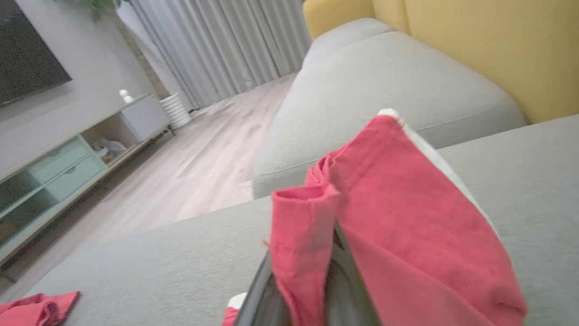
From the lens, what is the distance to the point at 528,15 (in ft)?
1.356

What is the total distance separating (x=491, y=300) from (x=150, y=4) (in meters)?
4.250

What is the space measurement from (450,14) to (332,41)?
107.8 centimetres

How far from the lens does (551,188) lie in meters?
0.212

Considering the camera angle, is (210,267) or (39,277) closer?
(210,267)

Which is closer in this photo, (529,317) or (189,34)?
(529,317)

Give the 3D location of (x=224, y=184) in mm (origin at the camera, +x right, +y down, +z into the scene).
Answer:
(-344, 117, 1438)

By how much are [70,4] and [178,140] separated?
164.4 cm

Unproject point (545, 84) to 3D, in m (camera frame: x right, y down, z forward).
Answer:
(0.419, -0.131, 0.407)

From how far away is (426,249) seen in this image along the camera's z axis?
13.2cm

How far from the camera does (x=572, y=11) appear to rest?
335 mm

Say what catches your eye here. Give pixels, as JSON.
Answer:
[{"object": "red cloth", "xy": [392, 217]}]

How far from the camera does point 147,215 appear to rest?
4.933 ft

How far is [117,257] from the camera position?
17.01 inches

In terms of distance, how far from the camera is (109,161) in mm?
2388

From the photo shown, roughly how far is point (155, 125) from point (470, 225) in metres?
3.025

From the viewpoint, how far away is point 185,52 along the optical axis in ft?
11.974

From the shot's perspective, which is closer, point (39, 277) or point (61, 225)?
point (39, 277)
